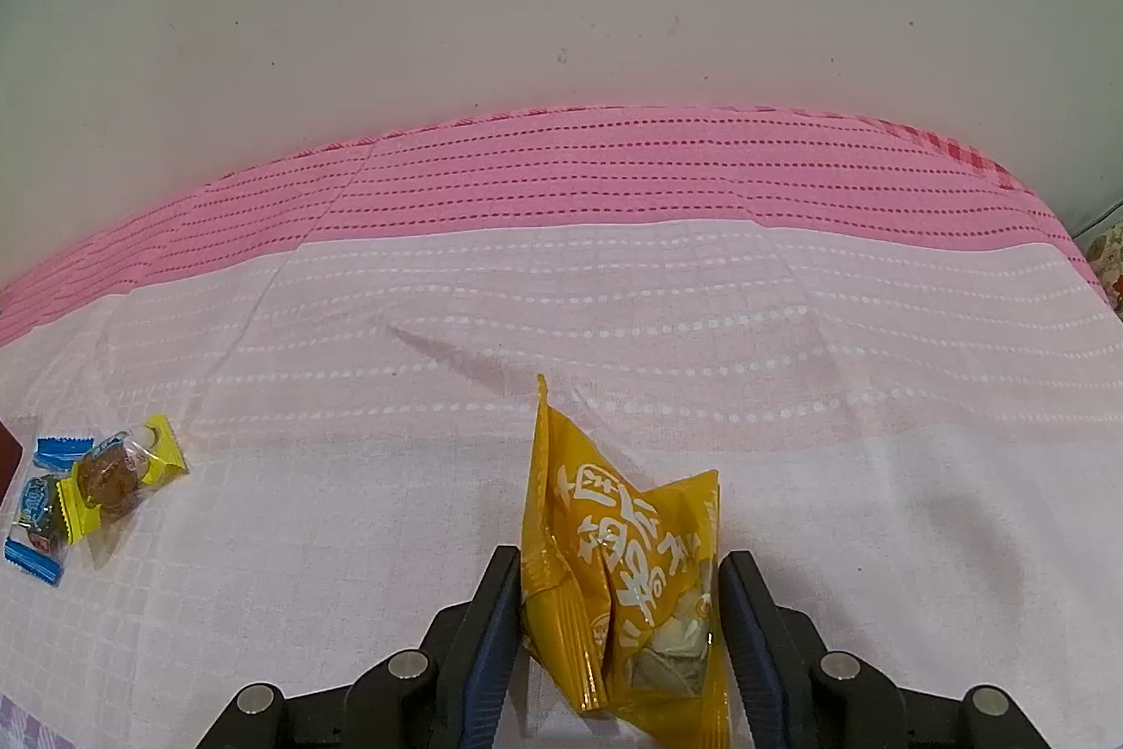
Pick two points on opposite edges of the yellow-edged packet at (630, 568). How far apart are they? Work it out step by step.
Actual size ≈ 3.7 cm
Endpoints: (521, 574), (716, 565)
Apparent size = √((716 - 521)² + (574 - 565)²) = 195 px
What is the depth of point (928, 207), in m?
0.26
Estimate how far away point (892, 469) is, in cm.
14.5
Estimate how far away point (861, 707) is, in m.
0.06
